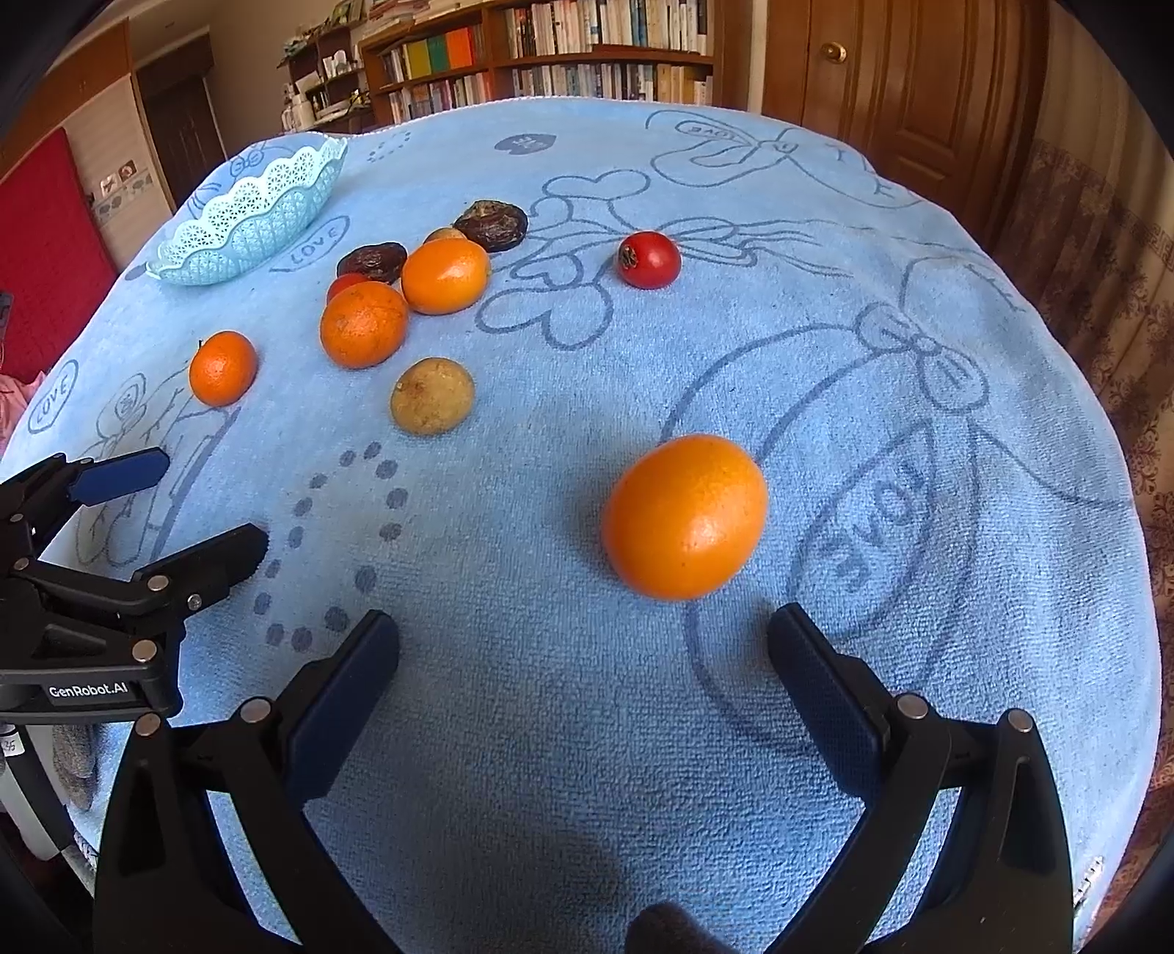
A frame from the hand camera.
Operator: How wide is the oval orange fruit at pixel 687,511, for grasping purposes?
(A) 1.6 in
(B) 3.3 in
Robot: A
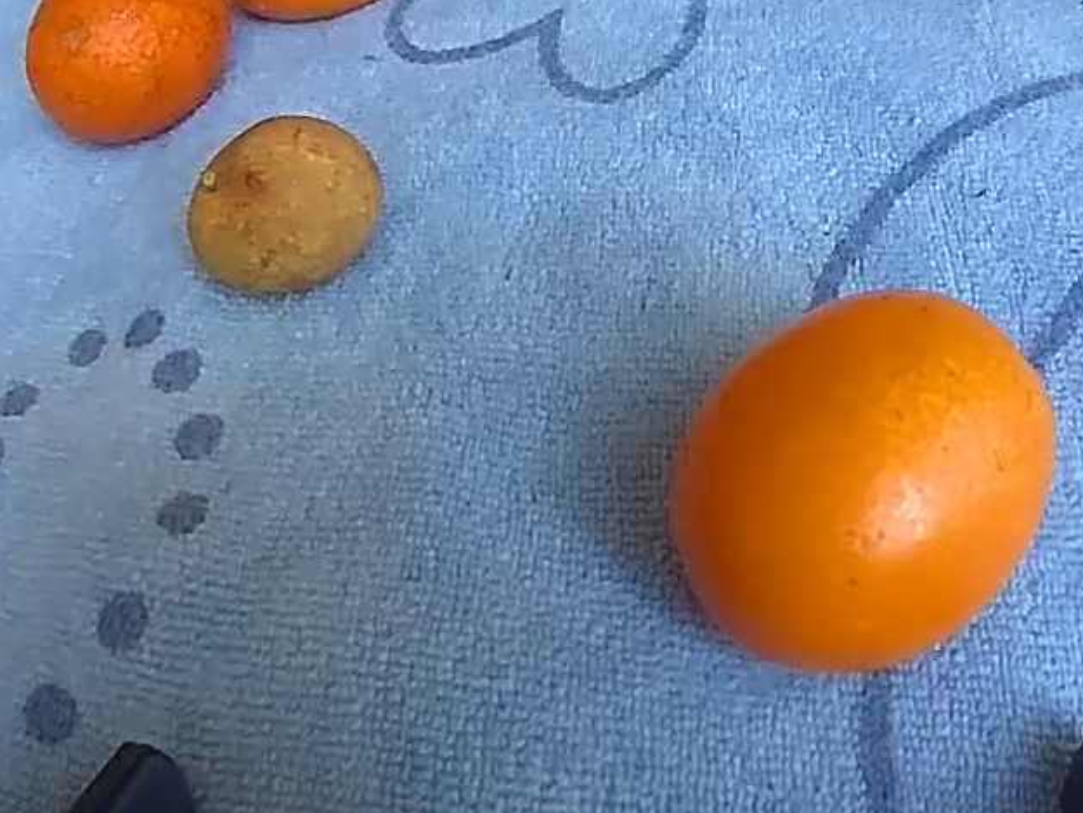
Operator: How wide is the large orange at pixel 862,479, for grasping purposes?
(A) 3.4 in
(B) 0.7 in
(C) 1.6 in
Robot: C
